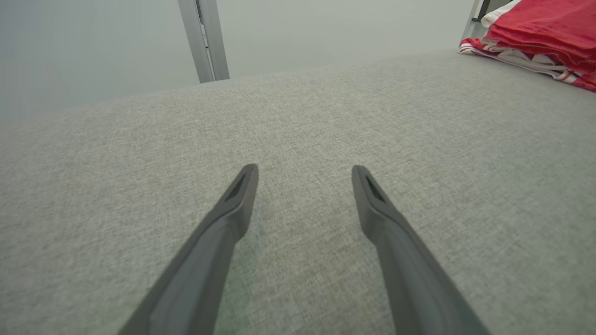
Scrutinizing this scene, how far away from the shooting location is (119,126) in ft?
0.58

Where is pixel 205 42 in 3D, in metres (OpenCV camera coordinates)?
(-0.215, -0.274, 0.526)

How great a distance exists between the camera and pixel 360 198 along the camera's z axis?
0.09 metres

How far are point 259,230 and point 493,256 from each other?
10.1cm

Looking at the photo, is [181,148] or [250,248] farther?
[181,148]

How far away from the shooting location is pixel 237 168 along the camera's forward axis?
133 millimetres

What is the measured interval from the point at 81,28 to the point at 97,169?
1.579 ft

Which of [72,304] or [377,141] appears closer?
[72,304]

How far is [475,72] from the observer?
0.908 ft

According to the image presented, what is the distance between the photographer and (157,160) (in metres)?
0.14

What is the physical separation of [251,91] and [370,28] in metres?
0.63

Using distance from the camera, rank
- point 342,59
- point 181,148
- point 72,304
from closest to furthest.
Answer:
point 72,304, point 181,148, point 342,59

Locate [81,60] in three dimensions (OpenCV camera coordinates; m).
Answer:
(-0.438, -0.202, 0.440)

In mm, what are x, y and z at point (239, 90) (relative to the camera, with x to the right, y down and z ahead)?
(-61, -72, 237)

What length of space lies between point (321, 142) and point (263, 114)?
0.06 meters

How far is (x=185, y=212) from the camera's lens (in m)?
0.11

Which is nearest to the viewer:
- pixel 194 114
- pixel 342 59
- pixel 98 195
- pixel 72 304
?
pixel 72 304

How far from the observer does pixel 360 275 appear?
0.09m

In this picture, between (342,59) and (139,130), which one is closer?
(139,130)

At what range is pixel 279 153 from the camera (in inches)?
5.67

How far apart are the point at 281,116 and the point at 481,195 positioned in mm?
138

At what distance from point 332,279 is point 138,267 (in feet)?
0.25

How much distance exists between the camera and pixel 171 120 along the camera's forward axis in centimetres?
18.2
